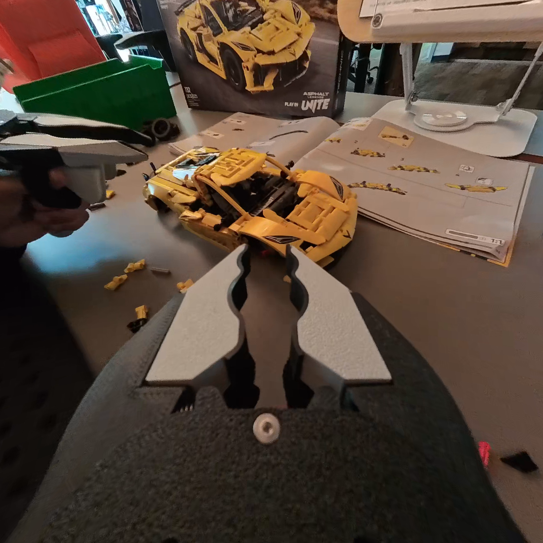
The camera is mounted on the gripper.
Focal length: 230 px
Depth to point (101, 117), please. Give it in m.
0.479

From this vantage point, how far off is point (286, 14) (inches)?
14.5

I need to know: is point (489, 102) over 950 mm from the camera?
yep

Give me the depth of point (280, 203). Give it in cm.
23.4

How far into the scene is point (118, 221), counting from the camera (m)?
0.322

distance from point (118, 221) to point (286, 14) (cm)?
42.3

